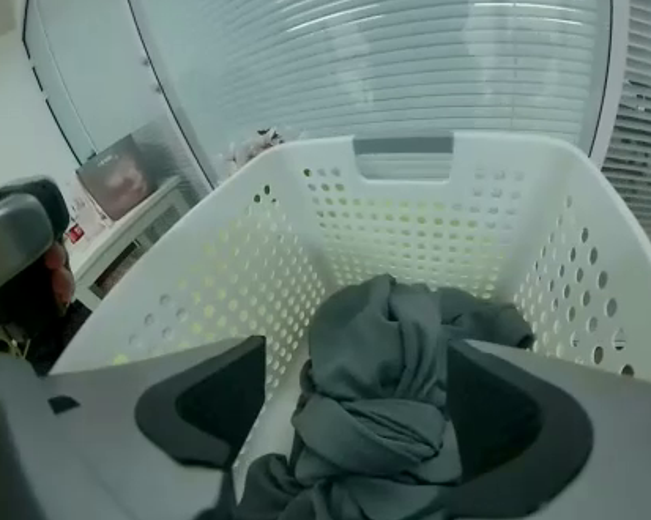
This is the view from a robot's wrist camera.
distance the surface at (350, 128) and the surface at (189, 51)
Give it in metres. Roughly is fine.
0.49
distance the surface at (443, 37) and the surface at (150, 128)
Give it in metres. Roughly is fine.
1.00
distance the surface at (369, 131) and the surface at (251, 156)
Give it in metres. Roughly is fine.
0.26
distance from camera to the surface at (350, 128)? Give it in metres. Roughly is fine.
0.46
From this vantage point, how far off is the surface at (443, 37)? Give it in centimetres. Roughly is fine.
26
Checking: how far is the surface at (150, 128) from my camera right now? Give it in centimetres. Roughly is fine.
72
